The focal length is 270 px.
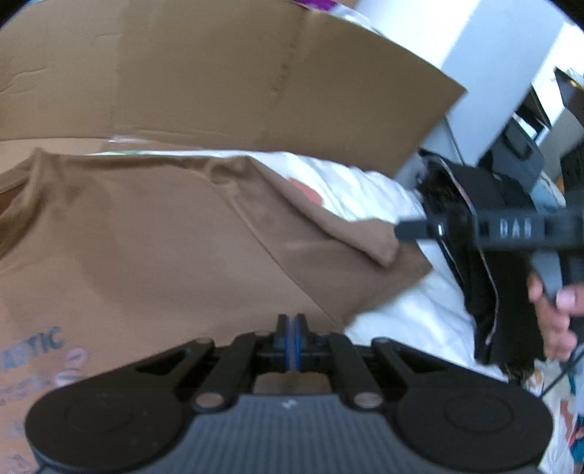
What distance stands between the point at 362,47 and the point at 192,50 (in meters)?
0.191

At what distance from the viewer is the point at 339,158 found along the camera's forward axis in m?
0.378

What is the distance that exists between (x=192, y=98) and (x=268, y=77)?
0.091m

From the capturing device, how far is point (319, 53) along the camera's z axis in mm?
238

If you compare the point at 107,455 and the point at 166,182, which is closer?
the point at 107,455

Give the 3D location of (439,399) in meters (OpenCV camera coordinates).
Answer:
(0.037, 0.035, 0.054)

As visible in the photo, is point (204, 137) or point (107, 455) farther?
point (204, 137)

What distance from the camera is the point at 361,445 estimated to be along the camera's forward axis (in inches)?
1.72

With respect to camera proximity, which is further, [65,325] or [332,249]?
[332,249]

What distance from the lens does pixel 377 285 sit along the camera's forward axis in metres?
0.242

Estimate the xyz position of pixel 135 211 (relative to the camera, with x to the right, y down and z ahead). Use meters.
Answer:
(-0.143, -0.044, 0.219)

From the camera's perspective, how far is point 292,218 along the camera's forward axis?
0.262 meters

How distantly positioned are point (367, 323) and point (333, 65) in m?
0.281

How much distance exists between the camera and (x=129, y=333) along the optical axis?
0.503 ft

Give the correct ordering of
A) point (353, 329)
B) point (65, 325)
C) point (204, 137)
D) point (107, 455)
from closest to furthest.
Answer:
point (107, 455) → point (65, 325) → point (353, 329) → point (204, 137)

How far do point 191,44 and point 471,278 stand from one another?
41.2 centimetres

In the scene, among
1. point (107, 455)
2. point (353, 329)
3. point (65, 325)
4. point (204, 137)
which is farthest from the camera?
point (204, 137)

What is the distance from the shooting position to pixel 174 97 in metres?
0.256

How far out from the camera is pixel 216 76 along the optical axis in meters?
0.248

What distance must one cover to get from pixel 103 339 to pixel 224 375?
0.130 metres

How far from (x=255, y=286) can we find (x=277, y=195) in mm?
109

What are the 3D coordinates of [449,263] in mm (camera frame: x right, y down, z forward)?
(201, 6, 304)

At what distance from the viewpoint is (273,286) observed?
212mm
